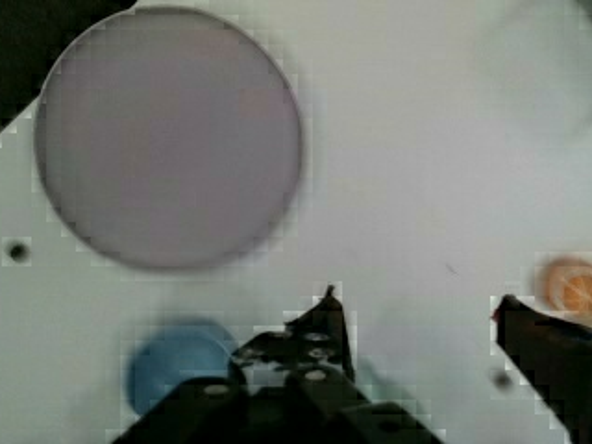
The grey-lilac plate @ 167,139 — depth? A rough figure will do. -> 51 cm
From where this photo was taken, how far away is point 235,160? A rough figure will do. -> 52 cm
Quick one: depth of point 554,200? A rough figure will do. -> 54 cm
how far away is point 213,189 from the camera in this shot
A rough figure will do. -> 52 cm
How far does the camera sit from point 431,82? A rough figure will do. -> 54 cm
Can you measure the grey-lilac plate @ 167,139 to point 235,160? A rough figure will do. -> 6 cm
How far is point 132,322 from where the picture was taken? A rough figure will do. -> 53 cm
